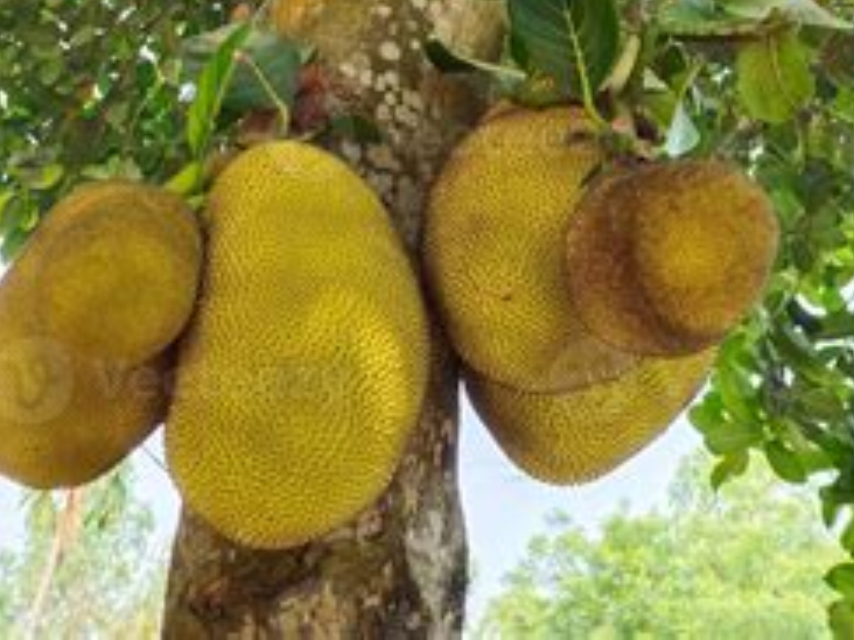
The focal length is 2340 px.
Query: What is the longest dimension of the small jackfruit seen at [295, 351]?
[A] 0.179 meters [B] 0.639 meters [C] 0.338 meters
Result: C
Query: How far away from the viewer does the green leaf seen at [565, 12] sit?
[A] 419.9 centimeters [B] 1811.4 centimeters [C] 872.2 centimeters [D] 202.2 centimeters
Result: D
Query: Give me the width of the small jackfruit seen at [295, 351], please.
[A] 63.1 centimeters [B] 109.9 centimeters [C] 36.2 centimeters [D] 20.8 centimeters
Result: D
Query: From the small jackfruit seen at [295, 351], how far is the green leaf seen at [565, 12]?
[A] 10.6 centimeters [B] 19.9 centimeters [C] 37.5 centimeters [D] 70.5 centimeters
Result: C
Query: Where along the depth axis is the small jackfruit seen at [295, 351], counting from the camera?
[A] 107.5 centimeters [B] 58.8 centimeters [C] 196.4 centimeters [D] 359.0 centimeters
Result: C
